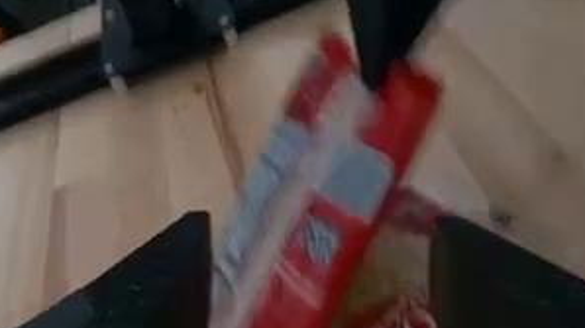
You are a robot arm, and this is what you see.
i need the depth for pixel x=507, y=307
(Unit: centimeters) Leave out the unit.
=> 8
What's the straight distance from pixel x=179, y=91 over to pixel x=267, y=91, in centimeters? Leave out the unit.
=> 8
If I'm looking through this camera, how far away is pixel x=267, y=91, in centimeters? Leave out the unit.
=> 49
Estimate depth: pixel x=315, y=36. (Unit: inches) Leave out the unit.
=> 21
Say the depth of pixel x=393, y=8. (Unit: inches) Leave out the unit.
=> 10
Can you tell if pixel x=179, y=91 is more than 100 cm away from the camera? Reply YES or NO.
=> NO
